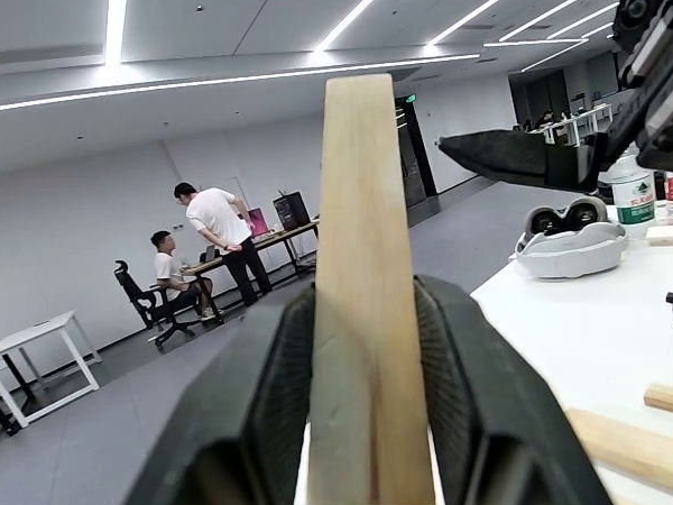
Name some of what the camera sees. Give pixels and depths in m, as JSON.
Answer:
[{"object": "wooden bar", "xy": [362, 178], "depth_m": 0.109}]

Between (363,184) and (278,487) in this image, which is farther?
(363,184)

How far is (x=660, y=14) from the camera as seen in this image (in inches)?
5.59

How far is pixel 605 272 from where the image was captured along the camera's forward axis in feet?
1.957

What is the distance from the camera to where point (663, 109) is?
0.434ft

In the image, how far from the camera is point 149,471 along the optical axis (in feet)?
0.153

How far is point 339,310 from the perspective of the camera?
8.8cm

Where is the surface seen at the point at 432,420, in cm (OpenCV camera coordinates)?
(2.1, 3.7, 7.3)

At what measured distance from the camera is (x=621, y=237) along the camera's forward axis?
1.898ft

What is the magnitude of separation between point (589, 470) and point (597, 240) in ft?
2.413

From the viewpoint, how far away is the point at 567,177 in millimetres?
185

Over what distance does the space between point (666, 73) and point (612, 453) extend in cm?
27.5

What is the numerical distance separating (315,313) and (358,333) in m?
0.012

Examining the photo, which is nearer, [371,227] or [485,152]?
[371,227]

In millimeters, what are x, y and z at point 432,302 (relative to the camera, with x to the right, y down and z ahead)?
(22, 11, 76)

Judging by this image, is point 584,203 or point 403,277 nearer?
point 403,277

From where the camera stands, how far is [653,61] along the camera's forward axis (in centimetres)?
14.8

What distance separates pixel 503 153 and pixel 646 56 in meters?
0.069
